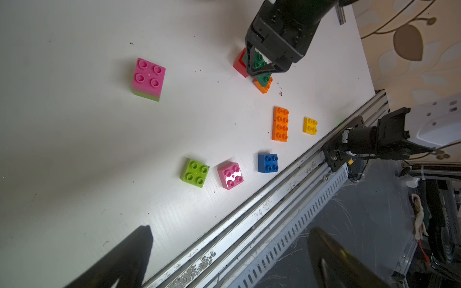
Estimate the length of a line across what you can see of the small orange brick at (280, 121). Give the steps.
Actual size ≈ 6.2 cm
Edges: (279, 140), (281, 108)
Apparent size = √((281 - 279)² + (140 - 108)²) = 32 px
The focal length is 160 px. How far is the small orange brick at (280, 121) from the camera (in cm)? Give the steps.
Distance = focal length × actual size / apparent size = 160 × 6.2 / 32 = 31.0 cm
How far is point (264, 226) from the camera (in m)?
0.300
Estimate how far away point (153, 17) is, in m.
0.231
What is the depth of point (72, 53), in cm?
18.9
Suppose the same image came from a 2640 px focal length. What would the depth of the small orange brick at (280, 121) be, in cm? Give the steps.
Distance = focal length × actual size / apparent size = 2640 × 6.2 / 32 = 511.5 cm
